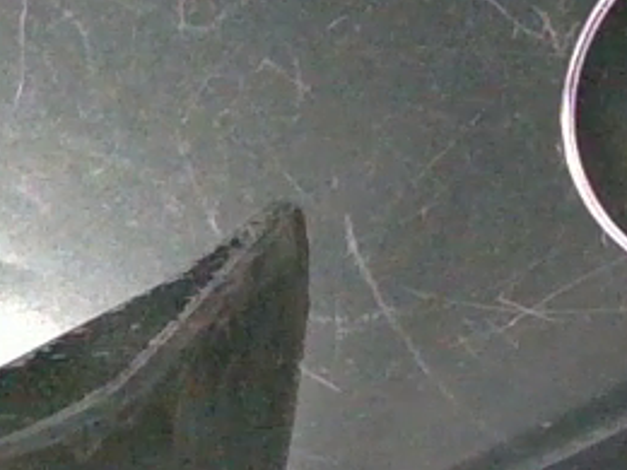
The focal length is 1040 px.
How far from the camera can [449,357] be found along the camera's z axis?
23.3 cm

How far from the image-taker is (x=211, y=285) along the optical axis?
0.370ft

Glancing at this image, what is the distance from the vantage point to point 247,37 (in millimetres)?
204

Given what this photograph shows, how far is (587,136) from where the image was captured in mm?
200

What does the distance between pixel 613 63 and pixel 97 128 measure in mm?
104

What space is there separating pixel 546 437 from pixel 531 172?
68mm

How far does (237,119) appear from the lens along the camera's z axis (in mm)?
213

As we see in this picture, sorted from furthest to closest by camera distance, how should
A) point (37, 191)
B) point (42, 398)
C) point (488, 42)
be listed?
point (37, 191)
point (488, 42)
point (42, 398)

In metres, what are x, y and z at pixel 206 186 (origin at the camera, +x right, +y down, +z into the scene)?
(-0.021, -0.010, 0.221)

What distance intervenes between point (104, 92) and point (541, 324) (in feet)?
0.34

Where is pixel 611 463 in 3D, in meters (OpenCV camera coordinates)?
(0.067, 0.052, 0.233)

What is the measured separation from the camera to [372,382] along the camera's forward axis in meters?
0.24

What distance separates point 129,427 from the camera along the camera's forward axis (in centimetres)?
8.1

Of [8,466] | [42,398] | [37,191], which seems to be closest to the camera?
[8,466]

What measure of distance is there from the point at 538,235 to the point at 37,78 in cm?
10.6

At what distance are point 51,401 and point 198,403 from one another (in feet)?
0.05

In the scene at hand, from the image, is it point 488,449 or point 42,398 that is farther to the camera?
point 488,449

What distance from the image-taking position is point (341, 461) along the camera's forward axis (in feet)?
0.83

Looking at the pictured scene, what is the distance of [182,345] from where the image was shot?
0.10m

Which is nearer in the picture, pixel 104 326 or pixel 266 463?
pixel 104 326

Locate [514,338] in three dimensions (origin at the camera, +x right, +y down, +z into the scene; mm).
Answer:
(45, 23, 229)

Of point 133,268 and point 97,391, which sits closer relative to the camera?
point 97,391

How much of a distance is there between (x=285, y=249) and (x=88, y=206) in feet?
0.34
